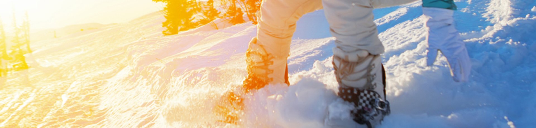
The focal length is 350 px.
the white glove, width
=> 0.13 m.
I'm about to grab the winter boot @ (254, 80). How wide is it?
=> 0.10 m.
How far are the white glove @ (446, 42) and the winter boot @ (254, 80) from each other?
=> 0.73 m.
